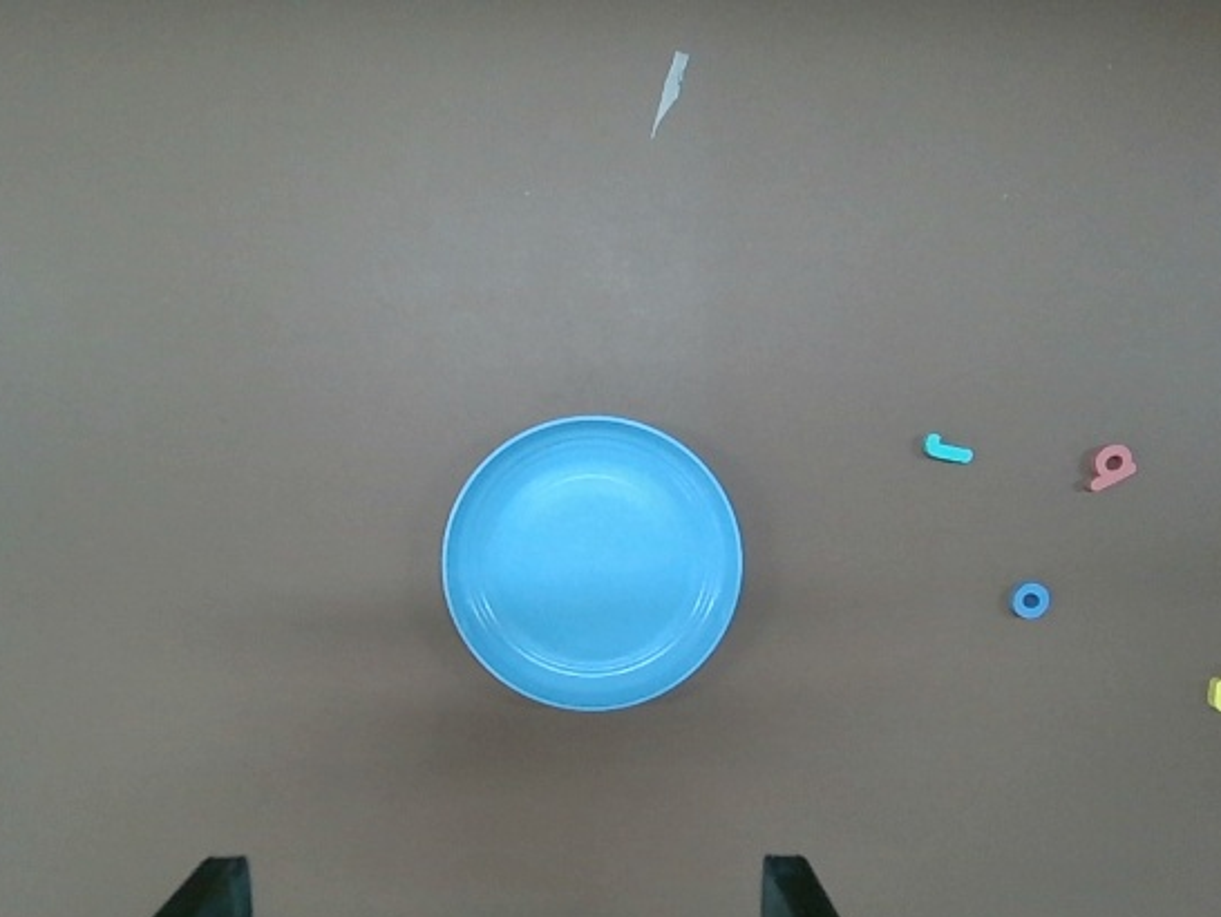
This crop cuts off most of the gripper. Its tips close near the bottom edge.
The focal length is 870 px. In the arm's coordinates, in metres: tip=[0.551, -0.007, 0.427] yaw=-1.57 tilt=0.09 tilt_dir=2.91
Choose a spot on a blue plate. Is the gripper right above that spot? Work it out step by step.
Blue plate: at (593, 535)
Going straight down, the gripper lands at: (562, 525)
Offset right in the image ≈ 0.021 m
Offset up in the image ≈ -0.008 m
Image right, in the arm's axes = (cos(yaw), sin(yaw)) = (cos(-1.57), sin(-1.57)) = (0.001, -1.000)
Image up, in the arm's axes = (-sin(yaw), cos(yaw)) = (1.000, 0.001)
Move = offset right × image right + offset up × image up = 0.021 × (0.001, -1.000) + (-0.008) × (1.000, 0.001) = (-0.008, -0.021) m
Target = tip + move = (0.551, -0.007) + (-0.008, -0.021) = (0.543, -0.028) m
Length of the move = √((-0.008)² + (-0.021)²) = 0.022 m
Lined up (within 0.02 m)? 0.022 ≥ 0.02, so no
